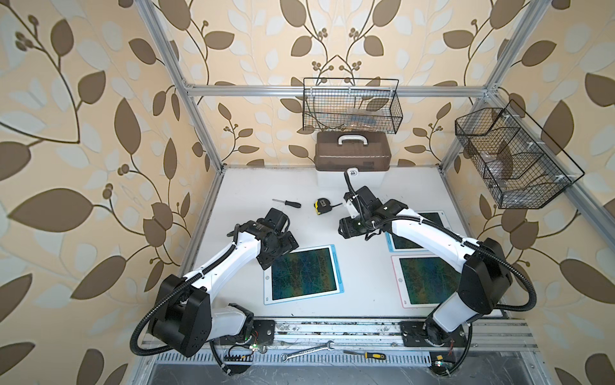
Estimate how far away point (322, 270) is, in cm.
88.7
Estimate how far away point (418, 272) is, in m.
0.887
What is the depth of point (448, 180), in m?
1.240
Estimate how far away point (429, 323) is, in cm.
68.0
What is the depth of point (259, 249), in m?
0.589
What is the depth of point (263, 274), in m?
0.880
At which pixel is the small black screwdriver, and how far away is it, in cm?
(287, 203), 107.3 cm
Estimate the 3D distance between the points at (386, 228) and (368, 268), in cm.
34.8
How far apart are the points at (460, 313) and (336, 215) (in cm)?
58.3
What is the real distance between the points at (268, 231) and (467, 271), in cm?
44.3
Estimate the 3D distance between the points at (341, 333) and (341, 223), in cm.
35.8
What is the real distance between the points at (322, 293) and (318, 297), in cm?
1.9
